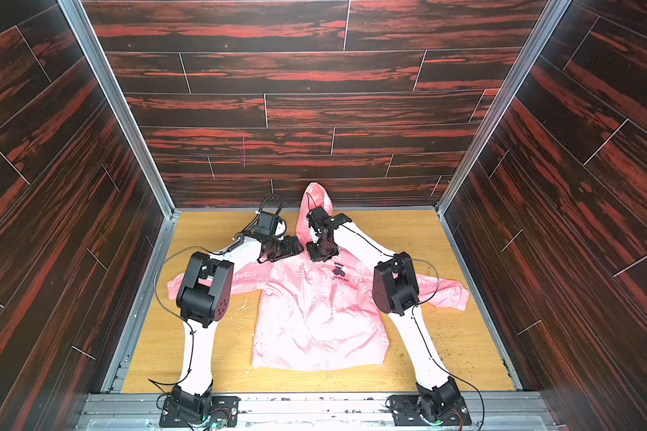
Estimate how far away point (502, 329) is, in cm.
91.3
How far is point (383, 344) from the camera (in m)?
0.84
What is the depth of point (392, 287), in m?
0.64
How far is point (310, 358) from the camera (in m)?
0.83
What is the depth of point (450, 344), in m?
0.87
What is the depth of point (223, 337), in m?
0.89
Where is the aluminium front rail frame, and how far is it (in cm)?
(280, 418), 75.2 cm
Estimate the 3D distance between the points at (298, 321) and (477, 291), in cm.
67.4
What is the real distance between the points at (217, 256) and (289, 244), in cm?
34.4
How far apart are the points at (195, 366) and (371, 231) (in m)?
0.81
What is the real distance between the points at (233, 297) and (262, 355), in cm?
22.5
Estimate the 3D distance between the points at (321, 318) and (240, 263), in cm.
35.7
